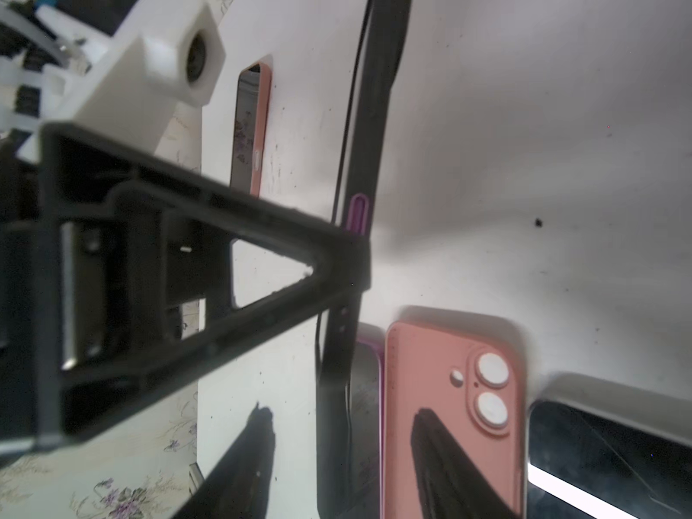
camera depth of the spot at x=176, y=475	0.561 m
more remote of the spot at x=447, y=467 and the spot at x=454, y=319	the spot at x=454, y=319
farther-by the spot at x=176, y=432 vs the spot at x=411, y=258	0.384 m
the spot at x=377, y=165 z distance from camera	0.090 m
